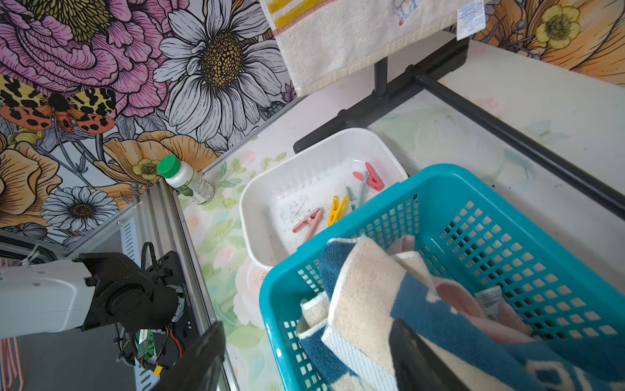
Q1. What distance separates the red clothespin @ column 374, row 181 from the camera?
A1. 36.9 cm.

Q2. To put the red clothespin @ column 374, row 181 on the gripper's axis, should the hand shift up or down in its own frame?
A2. Down.

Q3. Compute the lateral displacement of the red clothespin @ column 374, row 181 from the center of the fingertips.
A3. 11.1 cm to the right.

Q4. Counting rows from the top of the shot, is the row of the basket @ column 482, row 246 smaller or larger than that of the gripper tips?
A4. Smaller.

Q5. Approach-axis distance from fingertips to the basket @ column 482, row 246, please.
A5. 13.3 cm.

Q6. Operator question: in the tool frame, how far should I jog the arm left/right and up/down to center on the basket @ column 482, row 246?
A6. 19.1 cm to the right, 5.7 cm down.

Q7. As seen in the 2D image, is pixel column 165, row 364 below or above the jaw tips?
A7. Below.

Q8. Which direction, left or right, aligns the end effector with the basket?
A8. Right.

